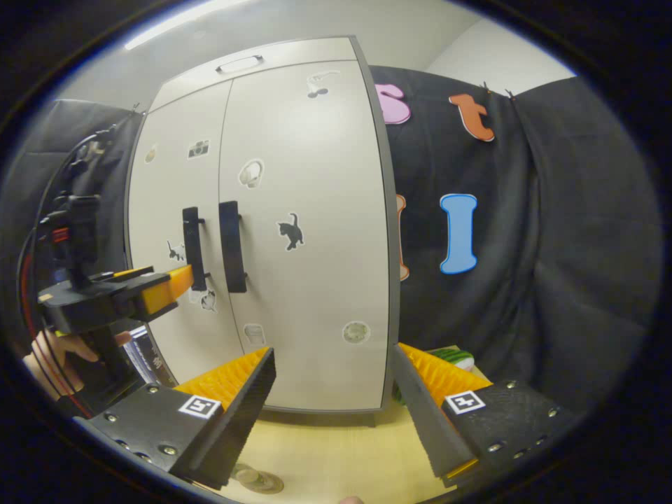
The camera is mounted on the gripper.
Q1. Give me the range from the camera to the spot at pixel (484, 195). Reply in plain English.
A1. The camera is 59.8 cm from the spot at pixel (484, 195).

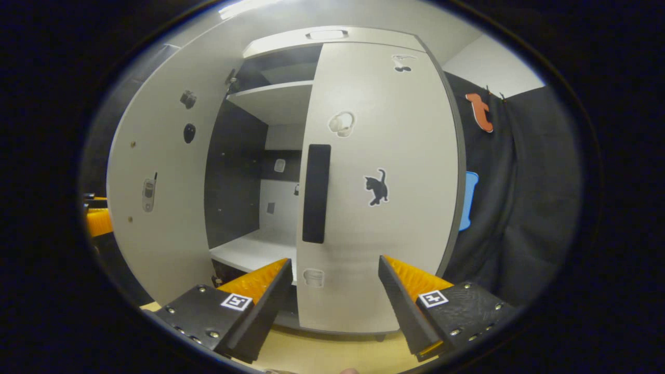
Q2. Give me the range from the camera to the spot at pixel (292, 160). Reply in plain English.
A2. The camera is 53.0 cm from the spot at pixel (292, 160).

